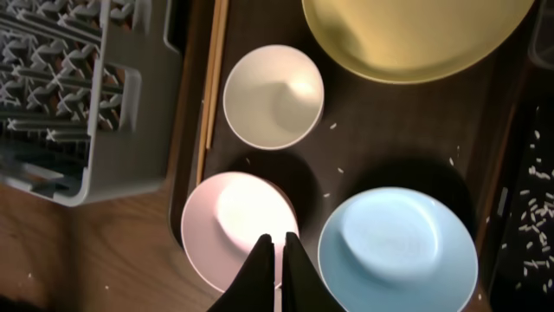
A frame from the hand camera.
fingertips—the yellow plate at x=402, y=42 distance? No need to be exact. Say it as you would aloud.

nine inches

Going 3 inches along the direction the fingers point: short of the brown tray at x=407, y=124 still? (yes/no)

yes

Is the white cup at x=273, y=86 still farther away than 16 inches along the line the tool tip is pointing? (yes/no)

no

